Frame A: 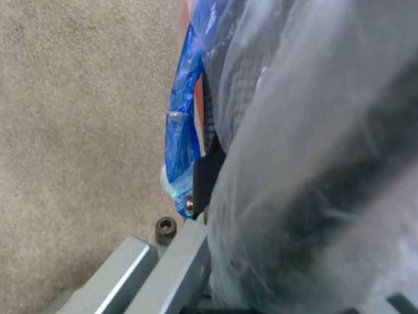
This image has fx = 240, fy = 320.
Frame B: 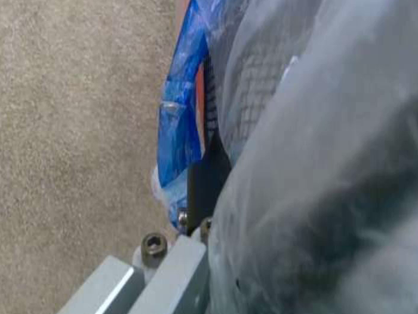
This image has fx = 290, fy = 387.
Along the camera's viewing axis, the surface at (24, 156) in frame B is 26 centimeters out.
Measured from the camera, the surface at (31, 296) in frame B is 26 centimeters away.
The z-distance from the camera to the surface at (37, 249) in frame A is 32 centimeters.
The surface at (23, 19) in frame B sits 26 centimeters from the camera.
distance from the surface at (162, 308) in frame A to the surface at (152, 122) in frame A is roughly 32 centimeters
